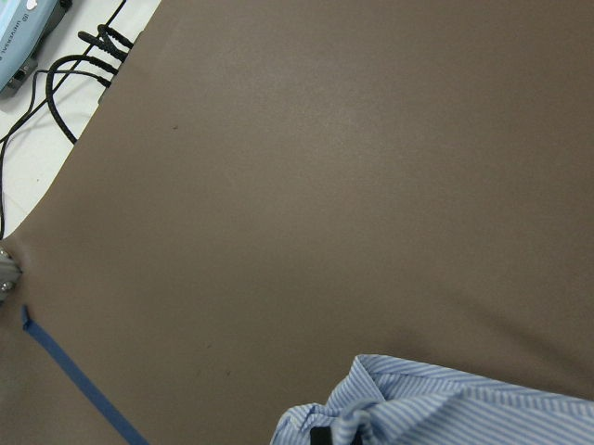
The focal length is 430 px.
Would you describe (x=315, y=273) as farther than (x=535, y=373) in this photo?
Yes

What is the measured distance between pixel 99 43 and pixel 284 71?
20.0cm

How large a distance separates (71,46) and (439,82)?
1.553 ft

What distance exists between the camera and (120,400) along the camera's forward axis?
0.937 ft

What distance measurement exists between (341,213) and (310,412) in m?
0.111

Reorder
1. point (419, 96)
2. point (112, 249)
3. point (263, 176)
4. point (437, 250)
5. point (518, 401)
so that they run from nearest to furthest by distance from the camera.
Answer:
point (518, 401) → point (437, 250) → point (419, 96) → point (263, 176) → point (112, 249)

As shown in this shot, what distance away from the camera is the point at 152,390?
0.279 m

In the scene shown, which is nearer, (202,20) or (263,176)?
(263,176)

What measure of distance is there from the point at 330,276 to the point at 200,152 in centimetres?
13.1

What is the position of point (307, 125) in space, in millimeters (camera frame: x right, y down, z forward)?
(6, -62, 279)

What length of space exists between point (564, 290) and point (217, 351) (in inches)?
7.72

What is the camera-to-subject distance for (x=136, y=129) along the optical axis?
32.8 centimetres

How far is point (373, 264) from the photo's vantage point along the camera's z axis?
0.805 feet

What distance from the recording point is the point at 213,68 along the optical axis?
31.4cm

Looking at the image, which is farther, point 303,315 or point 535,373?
point 303,315

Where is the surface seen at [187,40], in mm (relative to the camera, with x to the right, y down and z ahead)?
(-84, -138, 327)

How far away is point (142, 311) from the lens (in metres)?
0.294

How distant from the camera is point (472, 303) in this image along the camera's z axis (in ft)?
0.730

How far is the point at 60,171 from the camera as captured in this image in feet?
1.136

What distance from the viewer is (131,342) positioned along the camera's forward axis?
0.957 ft

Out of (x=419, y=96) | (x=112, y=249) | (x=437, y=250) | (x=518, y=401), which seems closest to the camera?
(x=518, y=401)

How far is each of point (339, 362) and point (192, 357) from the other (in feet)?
0.318

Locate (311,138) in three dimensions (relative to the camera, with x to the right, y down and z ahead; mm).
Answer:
(8, -53, 276)
